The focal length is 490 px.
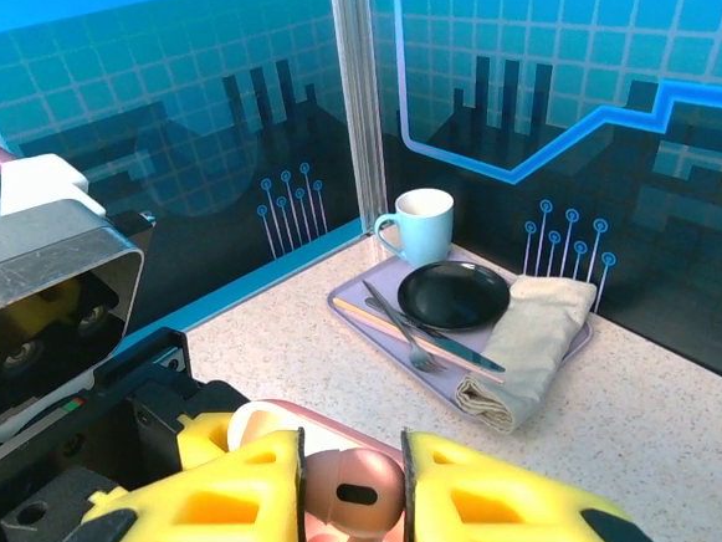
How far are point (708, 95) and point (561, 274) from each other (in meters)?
0.274

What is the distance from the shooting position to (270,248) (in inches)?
32.68

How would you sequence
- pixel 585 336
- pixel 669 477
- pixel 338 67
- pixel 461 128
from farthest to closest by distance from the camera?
pixel 338 67 → pixel 461 128 → pixel 585 336 → pixel 669 477

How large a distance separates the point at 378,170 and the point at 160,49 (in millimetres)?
403

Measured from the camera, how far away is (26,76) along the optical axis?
1.732ft

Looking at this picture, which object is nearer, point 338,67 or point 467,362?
point 467,362

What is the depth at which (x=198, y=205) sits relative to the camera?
71.6 cm

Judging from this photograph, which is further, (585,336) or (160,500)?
(585,336)

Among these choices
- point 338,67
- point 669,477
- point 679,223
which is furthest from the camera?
point 338,67

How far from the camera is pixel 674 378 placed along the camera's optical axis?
54.5cm

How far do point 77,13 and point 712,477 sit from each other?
2.648 feet

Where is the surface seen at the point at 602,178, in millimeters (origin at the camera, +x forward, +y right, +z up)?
(560, 274, 106)

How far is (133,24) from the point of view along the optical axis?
574 millimetres

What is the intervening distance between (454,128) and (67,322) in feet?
2.166

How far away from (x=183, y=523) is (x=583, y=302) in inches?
24.44

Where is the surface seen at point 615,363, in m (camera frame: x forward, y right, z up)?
(0.572, 0.298, -0.108)

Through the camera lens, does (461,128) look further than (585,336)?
Yes

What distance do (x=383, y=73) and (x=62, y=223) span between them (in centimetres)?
73.3

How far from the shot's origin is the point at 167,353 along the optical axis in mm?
177

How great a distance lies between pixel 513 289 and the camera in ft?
2.174

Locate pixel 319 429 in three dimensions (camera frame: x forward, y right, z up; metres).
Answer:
(0.115, -0.010, -0.038)

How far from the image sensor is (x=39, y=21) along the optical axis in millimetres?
516

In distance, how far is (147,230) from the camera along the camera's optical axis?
13.1 cm
